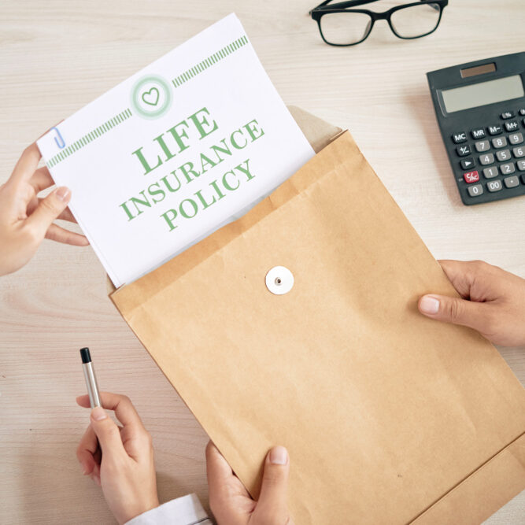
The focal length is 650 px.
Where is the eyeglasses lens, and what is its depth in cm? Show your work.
Pixel: (345, 27)
Opposite edges: (321, 29), (371, 24)
Size in the image = √((371 − 321)² + (29 − 24)²) = 50 px
True size ≈ 5.7 cm
Depth = focal length × true size ÷ size in the image = 650 × 5.7 ÷ 50 = 74.1 cm
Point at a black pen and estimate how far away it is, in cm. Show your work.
Pixel: (90, 378)
Opposite edges: (83, 348), (96, 406)
Size in the image = √((96 − 83)² + (406 − 348)²) = 59 px
True size ≈ 5.4 cm
Depth = focal length × true size ÷ size in the image = 650 × 5.4 ÷ 59 = 59.5 cm
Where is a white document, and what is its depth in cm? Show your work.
Pixel: (175, 151)
Opposite edges: (80, 224), (267, 78)
Size in the image = √((267 − 80)² + (224 − 78)²) = 237 px
True size ≈ 20.4 cm
Depth = focal length × true size ÷ size in the image = 650 × 20.4 ÷ 237 = 55.9 cm
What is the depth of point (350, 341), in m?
0.58
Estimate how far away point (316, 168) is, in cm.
57.2
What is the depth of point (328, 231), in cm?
57.9
